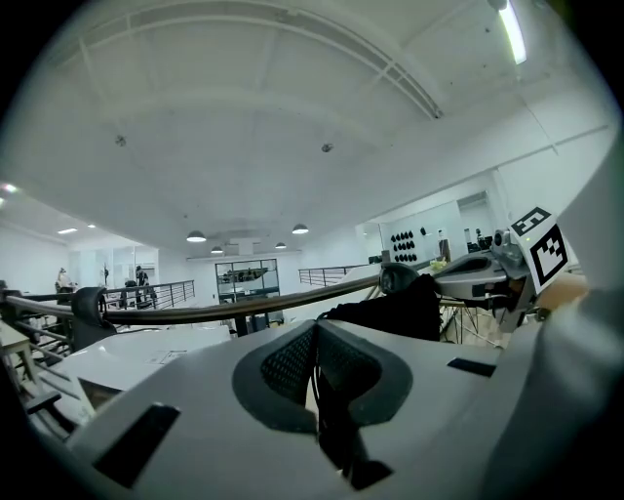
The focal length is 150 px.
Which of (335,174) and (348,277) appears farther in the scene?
(335,174)

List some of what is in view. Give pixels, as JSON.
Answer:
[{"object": "dark drawstring", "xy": [335, 429]}]

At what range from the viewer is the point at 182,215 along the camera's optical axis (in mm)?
3449

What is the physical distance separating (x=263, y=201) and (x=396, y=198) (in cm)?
346.3

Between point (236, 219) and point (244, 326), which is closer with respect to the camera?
point (244, 326)

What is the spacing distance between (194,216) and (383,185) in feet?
17.184

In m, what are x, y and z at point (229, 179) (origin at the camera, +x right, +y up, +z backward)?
(-1.900, 1.601, -2.925)

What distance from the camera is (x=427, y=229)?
12.148ft

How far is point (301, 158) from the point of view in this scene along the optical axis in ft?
9.270

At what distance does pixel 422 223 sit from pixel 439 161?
236.0cm

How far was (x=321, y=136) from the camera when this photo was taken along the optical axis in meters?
2.320

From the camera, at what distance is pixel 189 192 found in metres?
2.821

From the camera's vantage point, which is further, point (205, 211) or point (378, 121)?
point (205, 211)

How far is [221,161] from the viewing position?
7.887ft

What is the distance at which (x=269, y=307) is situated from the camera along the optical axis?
0.754 meters

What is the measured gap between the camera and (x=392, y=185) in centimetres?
278.2

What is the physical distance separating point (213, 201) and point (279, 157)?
221.9 centimetres

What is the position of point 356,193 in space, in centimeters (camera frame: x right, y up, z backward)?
(113.5, 143.9, -361.5)
